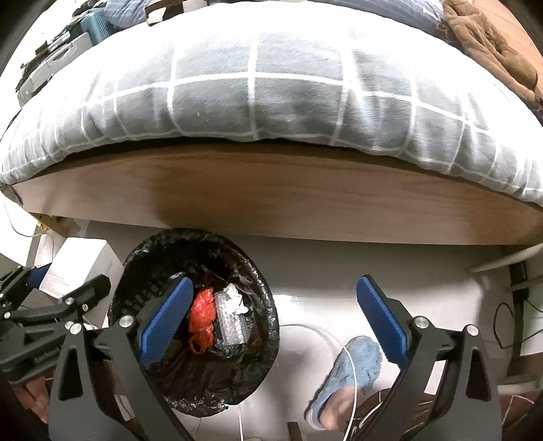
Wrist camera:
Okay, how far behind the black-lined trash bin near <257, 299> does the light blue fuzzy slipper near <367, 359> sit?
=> 4 inches
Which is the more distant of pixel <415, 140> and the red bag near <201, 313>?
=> the red bag near <201, 313>
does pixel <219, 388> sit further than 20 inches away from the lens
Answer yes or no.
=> no
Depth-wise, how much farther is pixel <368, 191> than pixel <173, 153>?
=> 1 inch
